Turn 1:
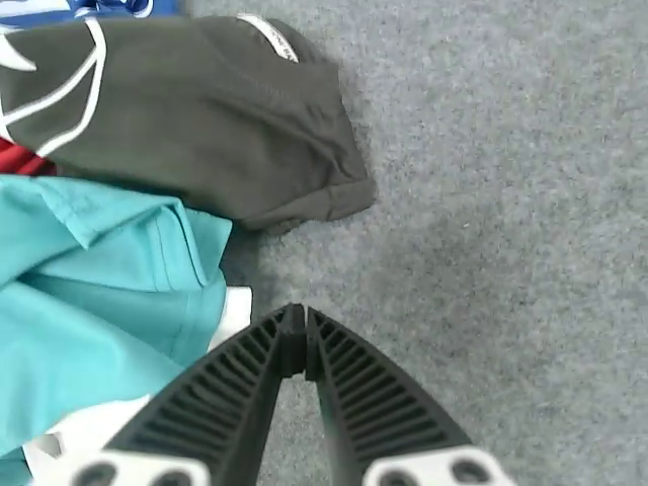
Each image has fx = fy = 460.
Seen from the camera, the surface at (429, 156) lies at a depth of 307 mm.
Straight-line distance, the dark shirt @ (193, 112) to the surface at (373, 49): 157 mm.
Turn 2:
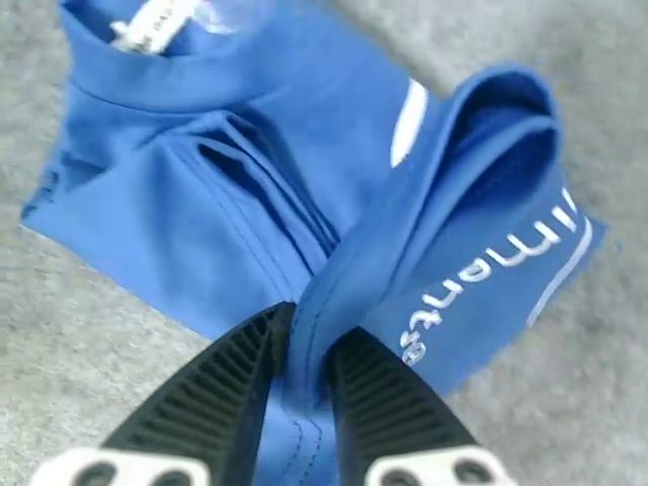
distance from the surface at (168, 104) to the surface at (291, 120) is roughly 41 mm
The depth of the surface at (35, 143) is 176 mm.
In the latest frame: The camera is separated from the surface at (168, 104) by 152 mm.
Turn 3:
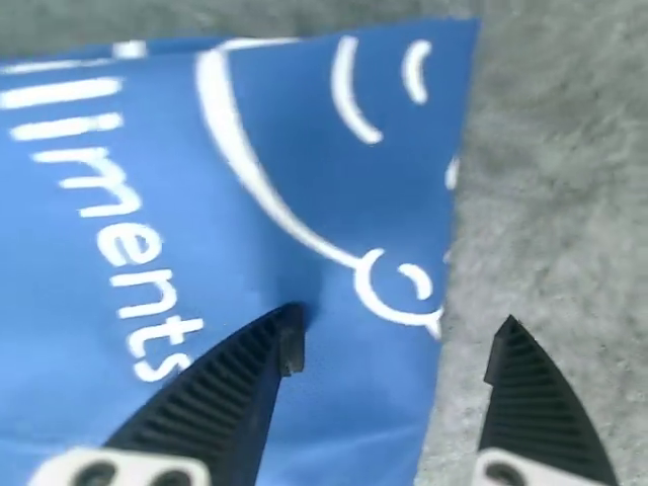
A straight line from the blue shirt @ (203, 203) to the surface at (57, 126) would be 37 mm long.
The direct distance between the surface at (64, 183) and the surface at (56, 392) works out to 70 mm.
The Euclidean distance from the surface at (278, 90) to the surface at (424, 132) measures 37 mm.
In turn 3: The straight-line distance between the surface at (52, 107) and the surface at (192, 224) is 41 mm.
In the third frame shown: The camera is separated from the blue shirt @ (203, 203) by 120 mm.
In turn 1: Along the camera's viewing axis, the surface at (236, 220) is 249 mm out.
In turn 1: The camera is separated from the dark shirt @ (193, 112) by 236 mm.
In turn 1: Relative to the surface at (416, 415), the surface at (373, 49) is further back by 243 mm.
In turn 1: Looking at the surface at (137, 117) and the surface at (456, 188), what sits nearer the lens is the surface at (137, 117).
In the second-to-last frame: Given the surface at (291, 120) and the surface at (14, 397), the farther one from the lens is the surface at (14, 397).
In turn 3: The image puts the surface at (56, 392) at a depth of 142 mm.
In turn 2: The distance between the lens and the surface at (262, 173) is 158 mm.
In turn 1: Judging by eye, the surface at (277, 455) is 251 mm from the camera.
